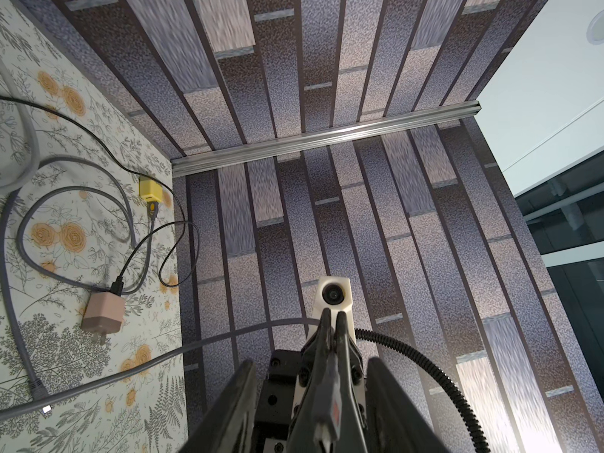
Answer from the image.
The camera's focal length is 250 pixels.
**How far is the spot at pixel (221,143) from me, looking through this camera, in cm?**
Looks like 73.1 cm.

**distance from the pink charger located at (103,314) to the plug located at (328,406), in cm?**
Around 38.1 cm, point to point.

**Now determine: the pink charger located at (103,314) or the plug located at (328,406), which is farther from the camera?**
It would be the pink charger.

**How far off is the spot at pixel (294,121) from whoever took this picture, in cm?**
Around 71.3 cm.

